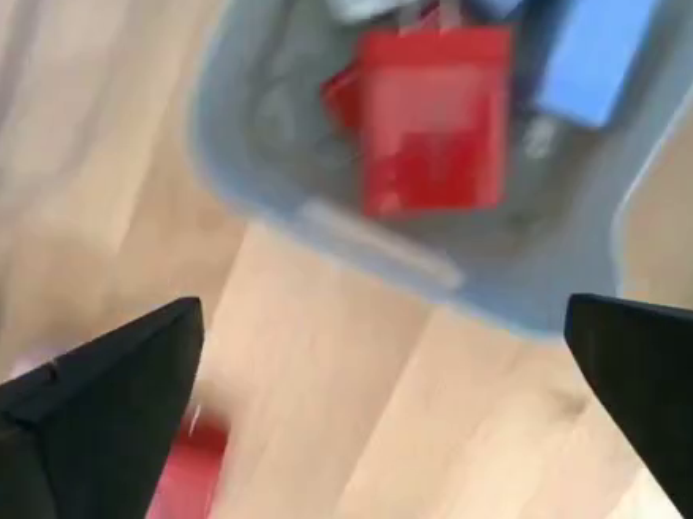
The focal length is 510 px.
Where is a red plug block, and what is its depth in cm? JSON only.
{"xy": [434, 94], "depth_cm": 16.3}
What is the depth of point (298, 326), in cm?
23.6
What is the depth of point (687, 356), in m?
0.077
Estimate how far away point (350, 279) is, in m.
0.231
